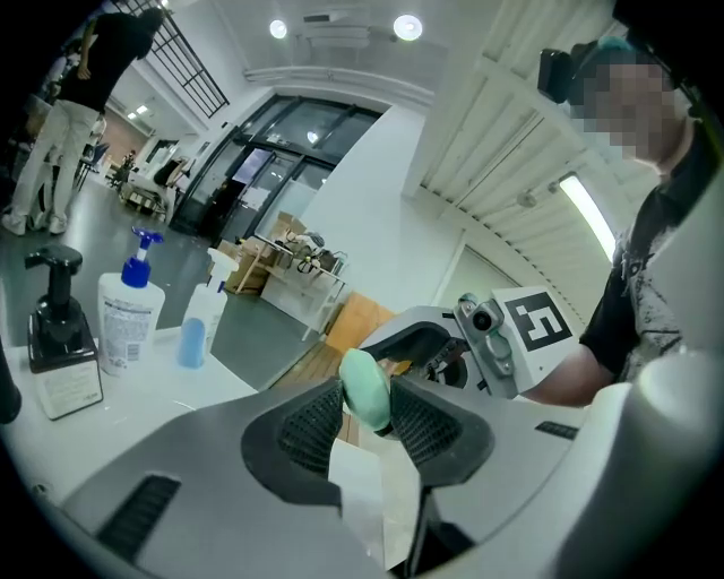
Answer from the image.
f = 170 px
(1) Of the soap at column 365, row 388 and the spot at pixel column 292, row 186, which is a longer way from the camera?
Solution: the spot at pixel column 292, row 186
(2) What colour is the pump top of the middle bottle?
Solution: Blue
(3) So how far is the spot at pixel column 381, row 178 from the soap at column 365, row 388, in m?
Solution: roughly 2.91 m
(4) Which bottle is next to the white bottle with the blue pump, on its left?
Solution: The dark pump bottle
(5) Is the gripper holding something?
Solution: Yes, it is holding a small object between its jaws.
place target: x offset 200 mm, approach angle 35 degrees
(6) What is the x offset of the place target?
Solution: 200 mm
